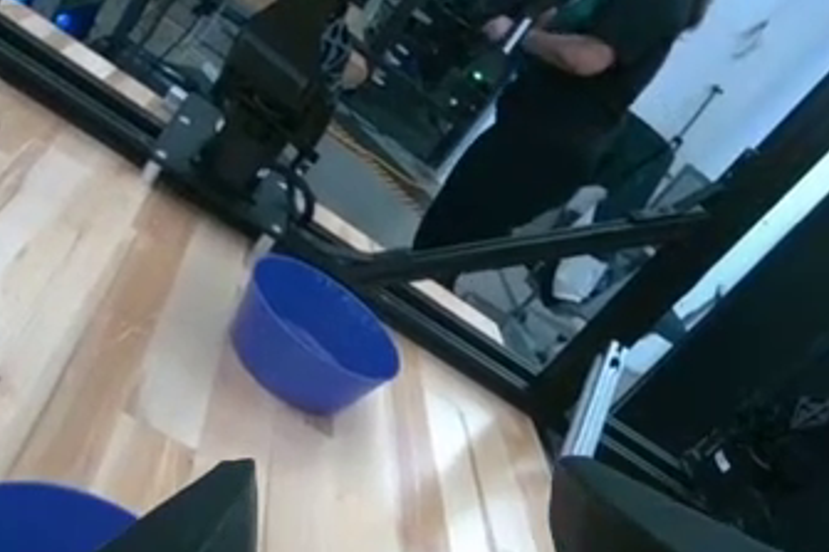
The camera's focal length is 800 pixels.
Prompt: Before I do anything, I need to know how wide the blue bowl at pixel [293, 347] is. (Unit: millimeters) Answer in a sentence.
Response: The estimated width of the blue bowl at pixel [293, 347] is 105 mm.

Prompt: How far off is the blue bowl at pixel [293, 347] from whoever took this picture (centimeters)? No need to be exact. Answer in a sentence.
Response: The range from the camera to the blue bowl at pixel [293, 347] is 51 cm.

